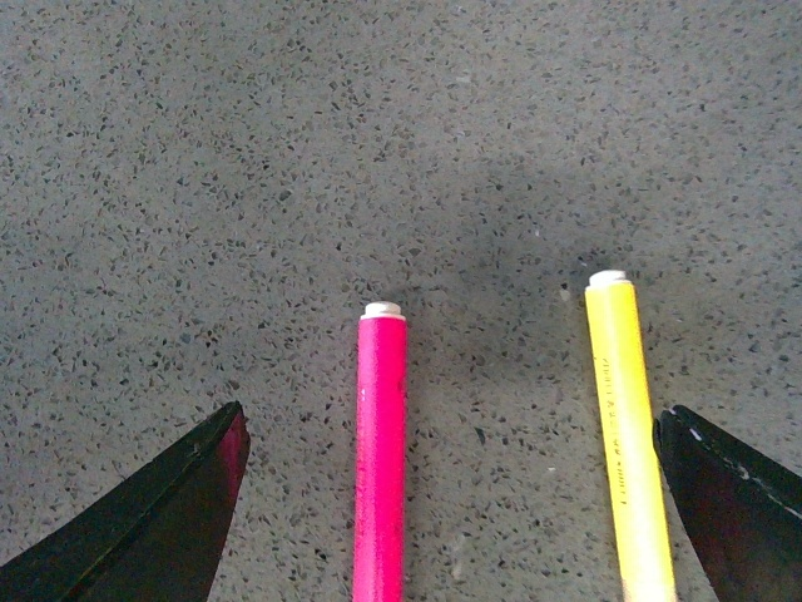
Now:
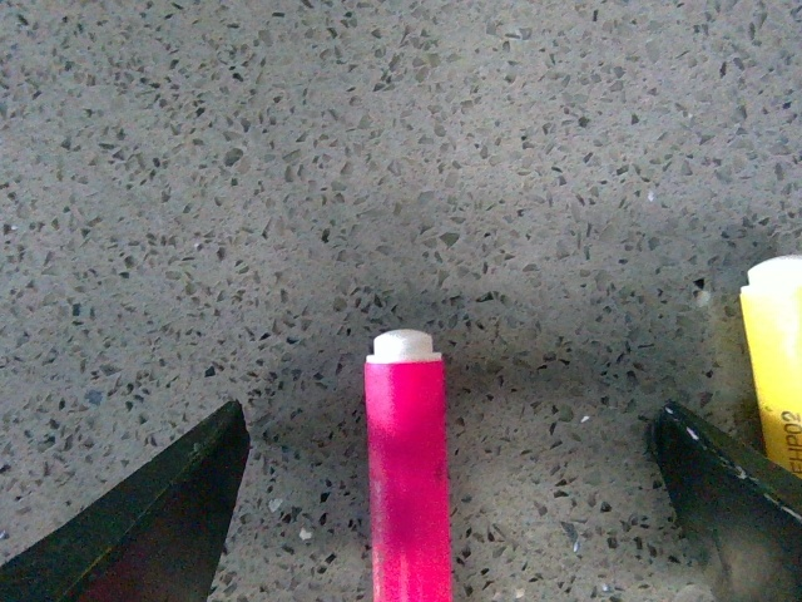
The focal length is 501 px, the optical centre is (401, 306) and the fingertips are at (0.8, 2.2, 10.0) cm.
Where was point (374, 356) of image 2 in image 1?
[365, 315]
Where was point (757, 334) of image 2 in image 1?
[592, 315]
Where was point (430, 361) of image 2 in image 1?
[399, 319]
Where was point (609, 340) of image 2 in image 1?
[509, 317]
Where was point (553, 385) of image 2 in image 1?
[473, 343]
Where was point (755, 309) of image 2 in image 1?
[591, 300]
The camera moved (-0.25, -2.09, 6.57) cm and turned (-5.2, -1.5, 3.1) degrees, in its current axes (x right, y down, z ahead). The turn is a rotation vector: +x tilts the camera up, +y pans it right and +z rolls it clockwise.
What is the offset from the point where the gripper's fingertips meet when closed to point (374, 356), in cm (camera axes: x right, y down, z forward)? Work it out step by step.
In image 1: (365, 315)
Lens distortion: small
Corrected for the turn = (365, 315) rotated by (5.2, 1.5, -3.1) degrees = (377, 271)
Parallax in y = 271 - 356 = -85 px
Pixels from centre = 271 - 306 = -35 px
Depth = (focal length · move down - pixels from centre · move ahead) / parallax = (501 · (-2.09) - (-35) · 6.57) / (-85) = (-1047.09 - (-229.95)) / (-85) = -817.14 / (-85) = 9.6 cm
Right of the camera = (x - centre x) · depth / focal length = (374 - 401) · 9.6 / 501 = -0.5 cm
Down from the camera = (y - centre y) · depth / focal length = (356 - 306) · 9.6 / 501 = 1.0 cm
From the fingertips = (right, down, depth) - fingertips = (-0.5, 1.0, 9.6) - (0.8, 2.2, 10.0) = (-1.3, -1.2, -0.4) cm
If I closed now, would that point be between the fingertips? maybe
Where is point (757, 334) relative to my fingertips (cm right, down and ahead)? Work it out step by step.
In image 1: (592, 315)
Lens distortion: small
Corrected for the turn = (592, 315) rotated by (5.2, 1.5, -3.1) degrees = (607, 258)
Parallax in x = 607 - 757 = -150 px
Pixels from centre = 607 - 401 = 206 px
Depth = (focal length · move right - pixels from centre · move ahead) / parallax = (501 · (-0.25) - 206 · 6.57) / (-150) = (-125.25 - 1353.42) / (-150) = -1478.67 / (-150) = 9.9 cm
Right of the camera = (x - centre x) · depth / focal length = (757 - 401) · 9.9 / 501 = 7.0 cm
Down from the camera = (y - centre y) · depth / focal length = (334 - 306) · 9.9 / 501 = 0.6 cm
From the fingertips = (right, down, depth) - fingertips = (7.0, 0.6, 9.9) - (0.8, 2.2, 10.0) = (6.2, -1.6, -0.1) cm
If I closed now, would that point be between the fingertips? no
